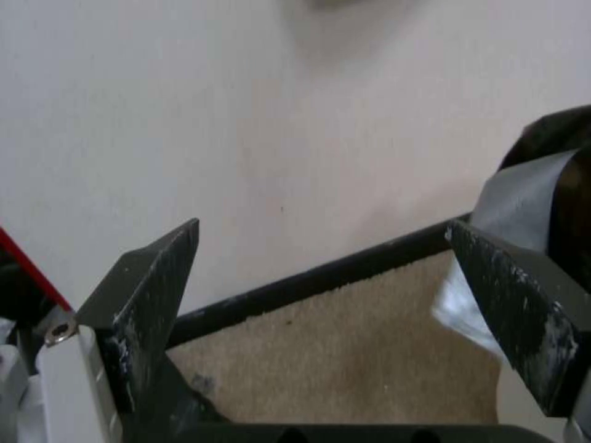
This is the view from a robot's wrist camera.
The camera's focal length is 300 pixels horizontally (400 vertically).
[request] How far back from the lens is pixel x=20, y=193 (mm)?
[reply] 363 millimetres
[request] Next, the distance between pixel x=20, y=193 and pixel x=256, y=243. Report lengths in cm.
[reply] 30.4 centimetres
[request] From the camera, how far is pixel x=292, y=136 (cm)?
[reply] 39.9 centimetres
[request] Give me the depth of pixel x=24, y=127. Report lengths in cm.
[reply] 32.6 centimetres
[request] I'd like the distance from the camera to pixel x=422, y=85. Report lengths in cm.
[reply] 39.6 centimetres
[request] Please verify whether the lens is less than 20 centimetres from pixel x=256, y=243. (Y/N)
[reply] N
